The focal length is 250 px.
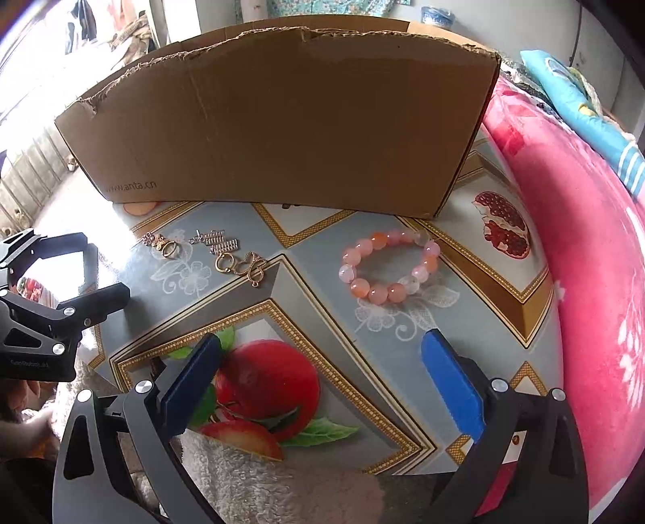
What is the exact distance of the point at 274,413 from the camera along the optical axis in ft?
0.320

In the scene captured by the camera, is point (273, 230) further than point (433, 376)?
Yes

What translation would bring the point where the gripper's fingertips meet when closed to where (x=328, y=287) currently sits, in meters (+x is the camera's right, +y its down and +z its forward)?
(0.004, -0.025, 0.000)

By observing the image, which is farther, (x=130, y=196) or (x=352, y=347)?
(x=130, y=196)

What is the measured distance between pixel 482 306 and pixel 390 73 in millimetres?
126

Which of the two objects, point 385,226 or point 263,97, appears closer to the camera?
point 263,97

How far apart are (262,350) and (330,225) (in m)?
0.083

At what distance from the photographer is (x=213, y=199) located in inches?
6.40

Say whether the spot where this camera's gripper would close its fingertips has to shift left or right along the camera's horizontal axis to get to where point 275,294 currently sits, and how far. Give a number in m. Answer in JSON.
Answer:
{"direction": "left", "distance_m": 0.024}

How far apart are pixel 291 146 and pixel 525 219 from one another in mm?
186

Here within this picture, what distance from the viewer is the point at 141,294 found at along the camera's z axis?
0.423ft

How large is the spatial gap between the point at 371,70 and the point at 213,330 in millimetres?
142

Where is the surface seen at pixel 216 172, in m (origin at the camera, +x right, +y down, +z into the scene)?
(-0.065, -0.059, 0.138)

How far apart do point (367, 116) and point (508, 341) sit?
0.139 metres

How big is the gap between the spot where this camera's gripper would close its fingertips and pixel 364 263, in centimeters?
4.5

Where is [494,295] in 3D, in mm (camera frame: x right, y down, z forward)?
(103, 17, 119)

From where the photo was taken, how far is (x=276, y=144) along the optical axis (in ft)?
0.383

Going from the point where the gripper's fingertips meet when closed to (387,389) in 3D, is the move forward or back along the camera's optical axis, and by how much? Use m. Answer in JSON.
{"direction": "back", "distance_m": 0.027}

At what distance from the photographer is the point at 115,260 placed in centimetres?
14.3

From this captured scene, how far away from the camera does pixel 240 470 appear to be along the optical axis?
0.084 metres

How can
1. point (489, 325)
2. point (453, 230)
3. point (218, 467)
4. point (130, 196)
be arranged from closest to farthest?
point (218, 467) < point (489, 325) < point (453, 230) < point (130, 196)

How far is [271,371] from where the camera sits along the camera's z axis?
107 mm

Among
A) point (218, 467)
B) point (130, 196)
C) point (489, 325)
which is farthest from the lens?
point (130, 196)

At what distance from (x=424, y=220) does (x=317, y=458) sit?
15.1cm

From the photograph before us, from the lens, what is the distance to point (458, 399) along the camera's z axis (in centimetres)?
7.0

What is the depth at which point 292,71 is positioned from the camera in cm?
7.9

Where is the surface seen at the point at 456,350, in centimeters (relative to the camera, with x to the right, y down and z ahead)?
(6.9, 4.3, 10.8)
